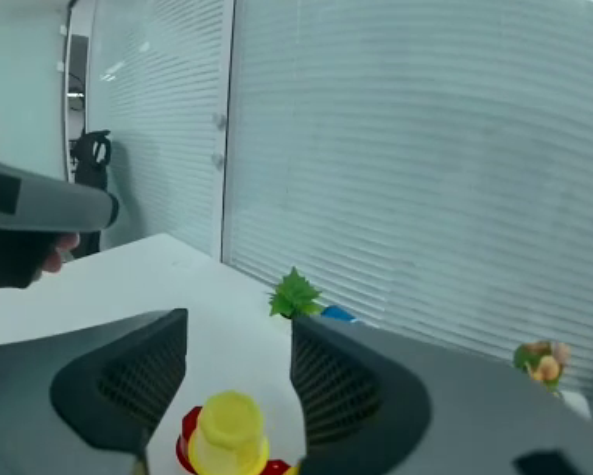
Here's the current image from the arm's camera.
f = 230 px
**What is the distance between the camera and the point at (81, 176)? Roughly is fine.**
0.74 metres

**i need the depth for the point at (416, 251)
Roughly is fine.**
0.43 metres

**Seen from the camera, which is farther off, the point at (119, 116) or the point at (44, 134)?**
the point at (44, 134)

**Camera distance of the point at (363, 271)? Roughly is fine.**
0.49 metres

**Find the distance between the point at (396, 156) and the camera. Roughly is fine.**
0.40 metres

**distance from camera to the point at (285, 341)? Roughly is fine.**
0.43 metres

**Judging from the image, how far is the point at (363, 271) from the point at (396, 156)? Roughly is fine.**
0.23 metres

